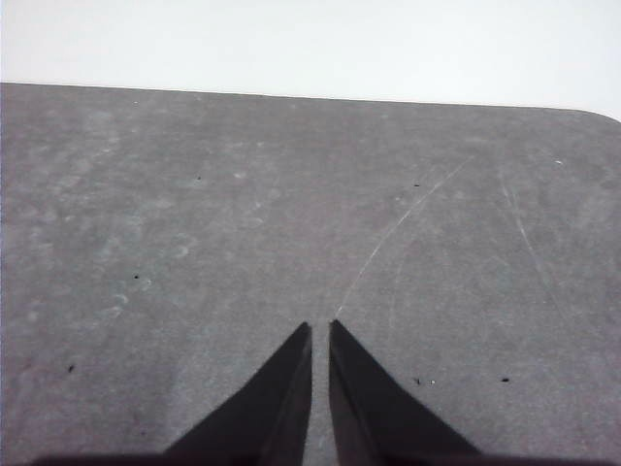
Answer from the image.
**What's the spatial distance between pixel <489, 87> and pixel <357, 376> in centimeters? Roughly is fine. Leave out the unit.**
72

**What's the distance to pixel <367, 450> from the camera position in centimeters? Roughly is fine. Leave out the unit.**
7

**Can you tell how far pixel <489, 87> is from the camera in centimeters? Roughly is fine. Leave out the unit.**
71

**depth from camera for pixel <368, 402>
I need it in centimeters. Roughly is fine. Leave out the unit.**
8

